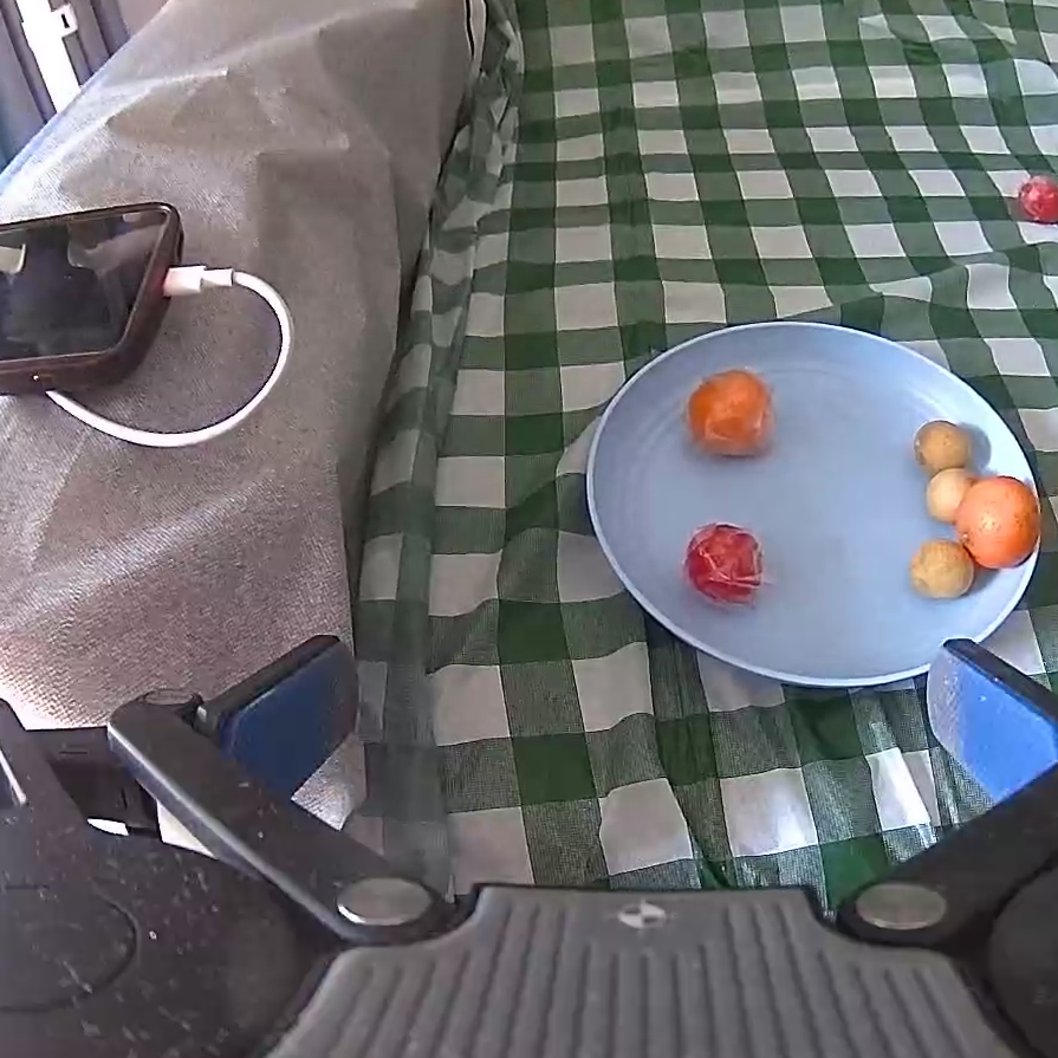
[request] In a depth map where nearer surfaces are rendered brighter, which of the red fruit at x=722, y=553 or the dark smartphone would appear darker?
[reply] the red fruit
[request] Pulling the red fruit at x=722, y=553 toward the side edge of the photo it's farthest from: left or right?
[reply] left
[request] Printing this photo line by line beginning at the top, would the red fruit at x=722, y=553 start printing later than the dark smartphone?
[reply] yes
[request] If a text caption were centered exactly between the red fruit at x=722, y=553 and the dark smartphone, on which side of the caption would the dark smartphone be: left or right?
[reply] left
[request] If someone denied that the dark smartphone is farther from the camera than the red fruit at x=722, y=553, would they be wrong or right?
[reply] right
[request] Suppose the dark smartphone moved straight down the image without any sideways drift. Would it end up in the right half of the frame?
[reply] no
